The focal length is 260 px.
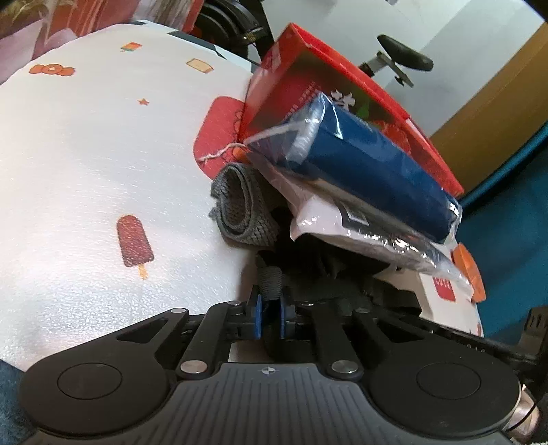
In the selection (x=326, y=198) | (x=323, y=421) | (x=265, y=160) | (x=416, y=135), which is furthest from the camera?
(x=416, y=135)

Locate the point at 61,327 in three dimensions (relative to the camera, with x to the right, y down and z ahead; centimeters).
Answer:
(-11.0, 5.1, 9.4)

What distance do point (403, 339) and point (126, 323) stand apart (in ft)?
0.43

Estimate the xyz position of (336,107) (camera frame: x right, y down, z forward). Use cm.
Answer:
(3.6, -6.6, 12.3)

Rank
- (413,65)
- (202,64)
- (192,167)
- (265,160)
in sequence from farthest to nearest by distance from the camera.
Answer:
1. (413,65)
2. (202,64)
3. (192,167)
4. (265,160)

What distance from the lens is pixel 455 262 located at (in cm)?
48.1

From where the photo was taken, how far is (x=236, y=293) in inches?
6.56

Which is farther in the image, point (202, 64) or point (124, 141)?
point (202, 64)

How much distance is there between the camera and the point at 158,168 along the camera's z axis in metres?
0.19

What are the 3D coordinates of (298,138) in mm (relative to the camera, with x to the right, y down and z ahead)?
(14, -46, 122)

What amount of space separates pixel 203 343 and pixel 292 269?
0.10 m

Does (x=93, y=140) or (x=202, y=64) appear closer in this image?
(x=93, y=140)

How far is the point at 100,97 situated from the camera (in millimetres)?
186

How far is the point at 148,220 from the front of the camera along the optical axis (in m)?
0.16

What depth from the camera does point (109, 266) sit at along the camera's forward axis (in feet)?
0.42

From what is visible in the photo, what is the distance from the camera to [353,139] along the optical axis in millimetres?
124

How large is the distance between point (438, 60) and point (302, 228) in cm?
123.1

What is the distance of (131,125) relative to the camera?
0.19 meters

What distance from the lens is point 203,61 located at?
1.130 ft

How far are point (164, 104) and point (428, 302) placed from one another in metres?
0.43

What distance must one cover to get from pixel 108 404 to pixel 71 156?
7.08 inches

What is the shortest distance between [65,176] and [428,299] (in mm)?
446

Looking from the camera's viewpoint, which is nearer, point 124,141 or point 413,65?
point 124,141
